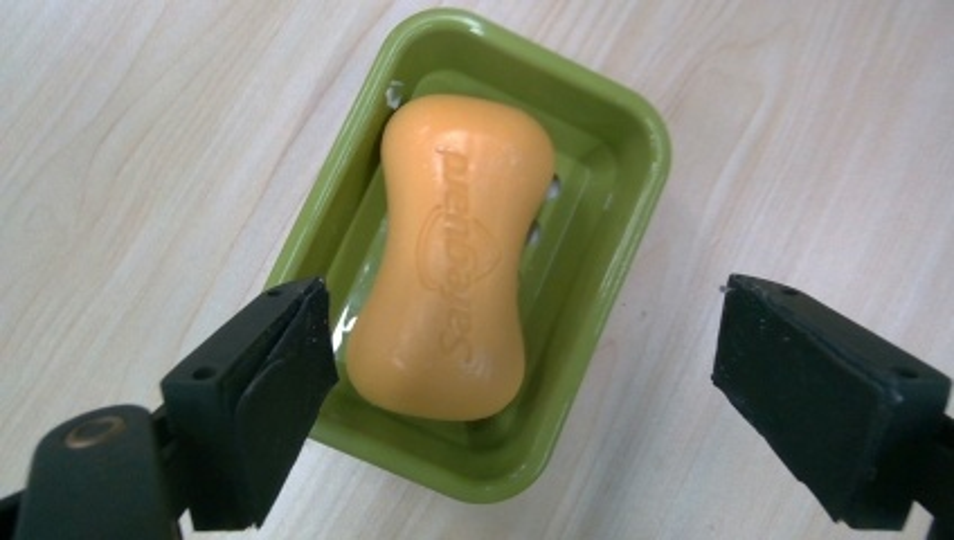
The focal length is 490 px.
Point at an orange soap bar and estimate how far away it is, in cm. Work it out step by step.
Location: (455, 257)
Endpoints: (427, 416), (473, 98)
Size in the image = √((473 − 427)² + (416 − 98)²) = 321 px
Actual size ≈ 9.1 cm
Depth = focal length × actual size ÷ size in the image = 490 × 9.1 ÷ 321 = 13.9 cm
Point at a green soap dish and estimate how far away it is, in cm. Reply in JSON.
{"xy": [613, 124], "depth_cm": 15.5}
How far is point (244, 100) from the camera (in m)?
0.170
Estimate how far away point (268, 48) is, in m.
0.171
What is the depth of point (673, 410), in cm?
17.7
